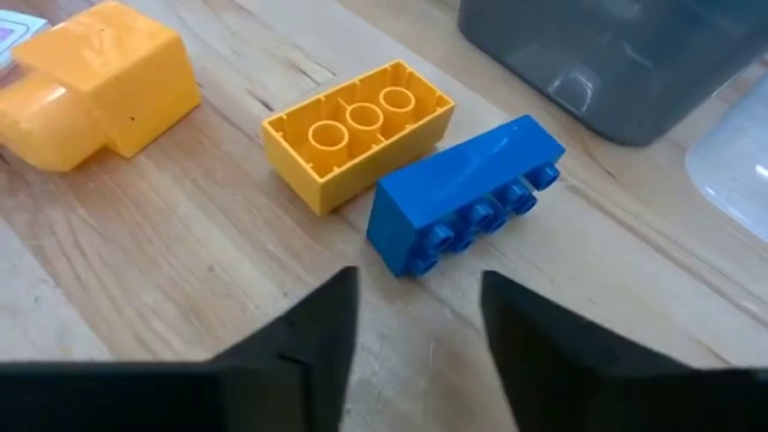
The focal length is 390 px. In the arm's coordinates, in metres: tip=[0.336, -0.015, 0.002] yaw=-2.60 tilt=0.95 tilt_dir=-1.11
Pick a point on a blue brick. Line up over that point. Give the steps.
Blue brick: pixel (462, 192)
Going straight down, the gripper lands at: (411, 310)
Offset right in the image ≈ 0.010 m
Offset up in the image ≈ 0.024 m
Image right, in the arm's axes = (cos(yaw), sin(yaw)) = (cos(-2.60), sin(-2.60)) = (-0.857, -0.516)
Image up, in the arm's axes = (-sin(yaw), cos(yaw)) = (0.516, -0.857)
Move = offset right · image right + offset up · image up = 0.010 · (-0.857, -0.516) + 0.024 · (0.516, -0.857) = (0.004, -0.026) m
Goal = tip + move = (0.336, -0.015) + (0.004, -0.026) = (0.340, -0.041) m
Distance to move = √(0.004² + (-0.026)²) = 0.026 m
Lined up before moving (within 0.02 m)? 0.026 ≥ 0.02, so no
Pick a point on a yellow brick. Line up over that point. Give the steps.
Yellow brick: pixel (358, 130)
Going straight down, the gripper lands at: (411, 310)
Offset right in the image ≈ -0.021 m
Offset up in the image ≈ 0.055 m
Image right, in the arm's axes = (cos(yaw), sin(yaw)) = (cos(-2.60), sin(-2.60)) = (-0.857, -0.516)
Image up, in the arm's axes = (-sin(yaw), cos(yaw)) = (0.516, -0.857)
Move = offset right · image right + offset up · image up = -0.021 · (-0.857, -0.516) + 0.055 · (0.516, -0.857) = (0.046, -0.036) m
Goal = tip + move = (0.336, -0.015) + (0.046, -0.036) = (0.382, -0.051) m
Distance to move = √(0.046² + (-0.036)²) = 0.058 m
Lined up before moving (within 0.02 m)? 0.058 ≥ 0.02, so no
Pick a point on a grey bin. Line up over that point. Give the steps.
Grey bin: pixel (624, 54)
Going straight down, the gripper lands at: (411, 310)
Offset right in the image ≈ 0.082 m
Offset up in the image ≈ 0.095 m
Image right, in the arm's axes = (cos(yaw), sin(yaw)) = (cos(-2.60), sin(-2.60)) = (-0.857, -0.516)
Image up, in the arm's axes = (-sin(yaw), cos(yaw)) = (0.516, -0.857)
Move = offset right · image right + offset up · image up = 0.082 · (-0.857, -0.516) + 0.095 · (0.516, -0.857) = (-0.021, -0.124) m
Goal = tip + move = (0.336, -0.015) + (-0.021, -0.124) = (0.315, -0.139) m
Distance to move = √((-0.021)² + (-0.124)²) = 0.126 m
Lined up before moving (within 0.02 m)? 0.126 ≥ 0.02, so no
